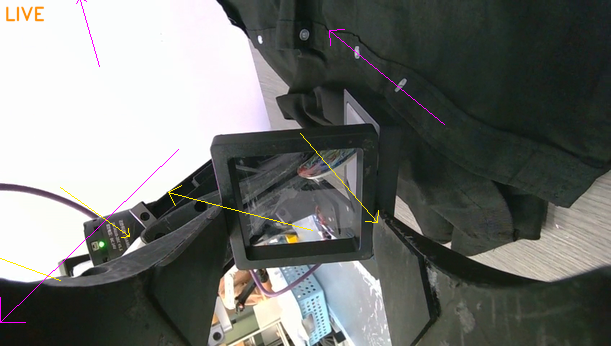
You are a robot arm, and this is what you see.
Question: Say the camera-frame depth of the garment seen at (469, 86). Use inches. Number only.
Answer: 7.3

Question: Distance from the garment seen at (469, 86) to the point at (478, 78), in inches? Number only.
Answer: 0.3

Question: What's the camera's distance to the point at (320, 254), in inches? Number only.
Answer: 5.9

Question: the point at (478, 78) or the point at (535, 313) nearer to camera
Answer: point at (535, 313)

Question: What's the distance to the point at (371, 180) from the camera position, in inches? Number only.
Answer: 5.3

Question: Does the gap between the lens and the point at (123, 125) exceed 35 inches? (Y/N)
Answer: N

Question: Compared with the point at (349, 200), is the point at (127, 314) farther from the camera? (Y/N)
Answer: N

